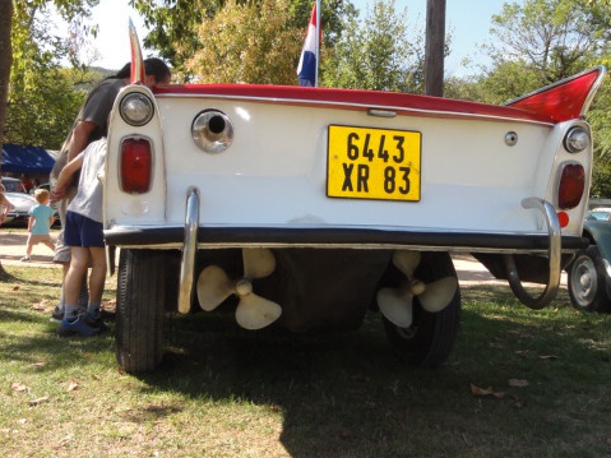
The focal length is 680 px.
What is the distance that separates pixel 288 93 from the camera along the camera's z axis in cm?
271

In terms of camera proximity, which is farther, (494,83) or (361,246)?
(494,83)

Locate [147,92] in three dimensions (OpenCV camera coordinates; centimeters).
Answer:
(-61, -53, 260)

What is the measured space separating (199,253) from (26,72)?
10425mm

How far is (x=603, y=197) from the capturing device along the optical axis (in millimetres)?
35448

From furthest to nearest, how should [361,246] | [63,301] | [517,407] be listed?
1. [63,301]
2. [517,407]
3. [361,246]

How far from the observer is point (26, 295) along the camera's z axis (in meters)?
6.01

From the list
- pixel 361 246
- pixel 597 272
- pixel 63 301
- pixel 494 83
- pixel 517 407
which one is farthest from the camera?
pixel 494 83

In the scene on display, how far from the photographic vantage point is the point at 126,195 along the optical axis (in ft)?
8.60

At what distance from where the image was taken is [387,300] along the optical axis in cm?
342

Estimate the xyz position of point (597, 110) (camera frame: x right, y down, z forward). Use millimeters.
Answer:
(13538, -5501, 31305)

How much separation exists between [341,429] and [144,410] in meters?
0.88

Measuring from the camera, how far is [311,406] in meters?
3.17

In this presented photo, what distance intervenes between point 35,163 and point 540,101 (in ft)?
88.0

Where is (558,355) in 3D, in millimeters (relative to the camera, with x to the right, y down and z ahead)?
(1614, 806, 4364)

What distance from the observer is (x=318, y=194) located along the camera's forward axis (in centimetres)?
276

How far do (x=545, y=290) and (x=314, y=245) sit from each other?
106cm

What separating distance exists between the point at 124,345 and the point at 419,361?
165 cm

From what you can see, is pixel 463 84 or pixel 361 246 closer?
pixel 361 246

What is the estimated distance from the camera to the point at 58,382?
3.38m

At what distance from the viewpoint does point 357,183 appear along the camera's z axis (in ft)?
9.12

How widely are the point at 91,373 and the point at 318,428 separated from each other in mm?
1325

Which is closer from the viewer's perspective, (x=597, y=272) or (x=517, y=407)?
(x=517, y=407)
